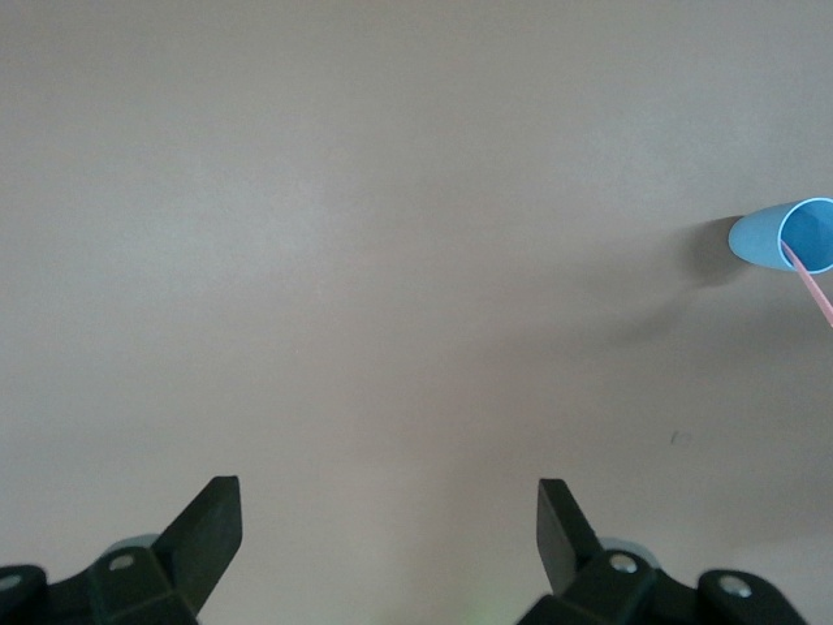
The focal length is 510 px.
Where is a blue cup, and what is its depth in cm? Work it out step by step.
Pixel: (802, 224)
Opposite edges: (780, 205), (780, 268)
Size in the image = 268 - 205 = 63 px
Actual size: about 7.0 cm
Distance = focal length * actual size / size in the image = 510 * 7.0 / 63 = 56.7 cm
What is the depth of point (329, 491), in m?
0.659
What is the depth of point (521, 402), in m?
0.646
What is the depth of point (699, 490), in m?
0.667
